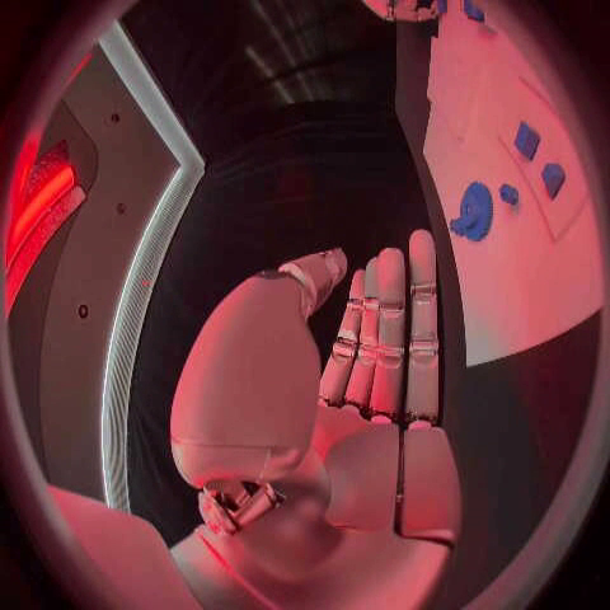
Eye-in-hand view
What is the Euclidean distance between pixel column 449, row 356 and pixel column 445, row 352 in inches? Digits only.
0.7
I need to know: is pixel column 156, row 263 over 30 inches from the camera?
Yes
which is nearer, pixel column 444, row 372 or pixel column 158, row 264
pixel column 444, row 372
